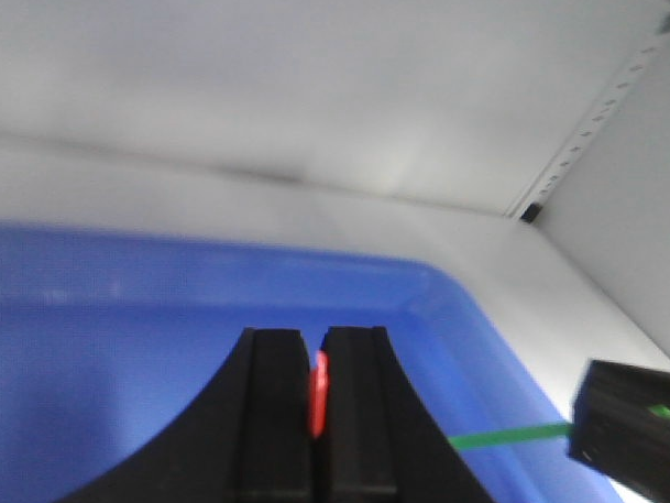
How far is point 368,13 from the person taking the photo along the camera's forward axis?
0.405m

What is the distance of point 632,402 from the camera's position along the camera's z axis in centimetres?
17.6

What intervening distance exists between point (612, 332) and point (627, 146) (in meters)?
0.197

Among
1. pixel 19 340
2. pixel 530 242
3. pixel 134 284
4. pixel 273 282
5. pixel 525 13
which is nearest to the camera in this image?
pixel 19 340

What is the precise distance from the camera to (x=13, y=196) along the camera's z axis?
0.312 m

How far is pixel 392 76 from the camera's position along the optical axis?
0.452 meters

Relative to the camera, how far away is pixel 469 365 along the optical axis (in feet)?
1.175

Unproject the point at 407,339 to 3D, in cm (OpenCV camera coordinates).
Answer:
(4.8, 5.8, 36.5)

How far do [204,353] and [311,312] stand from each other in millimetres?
84

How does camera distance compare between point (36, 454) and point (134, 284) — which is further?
point (134, 284)

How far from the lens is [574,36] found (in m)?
0.502

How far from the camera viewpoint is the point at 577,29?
497 mm

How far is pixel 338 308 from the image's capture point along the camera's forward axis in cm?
35.8

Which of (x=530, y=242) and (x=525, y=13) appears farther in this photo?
(x=530, y=242)

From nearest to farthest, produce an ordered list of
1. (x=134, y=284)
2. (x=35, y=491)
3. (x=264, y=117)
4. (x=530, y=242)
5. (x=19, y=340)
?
(x=35, y=491) → (x=19, y=340) → (x=134, y=284) → (x=264, y=117) → (x=530, y=242)

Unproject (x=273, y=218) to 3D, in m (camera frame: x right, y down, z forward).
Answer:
(-0.047, -0.025, 0.414)

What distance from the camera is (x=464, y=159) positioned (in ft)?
1.824

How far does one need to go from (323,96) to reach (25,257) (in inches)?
10.40

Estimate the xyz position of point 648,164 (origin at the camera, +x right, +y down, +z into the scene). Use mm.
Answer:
(314, -88, 556)

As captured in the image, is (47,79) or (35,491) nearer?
(35,491)

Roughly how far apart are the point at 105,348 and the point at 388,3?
31.6 cm

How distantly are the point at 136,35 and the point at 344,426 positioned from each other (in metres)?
0.340

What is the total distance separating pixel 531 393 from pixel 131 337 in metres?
0.231
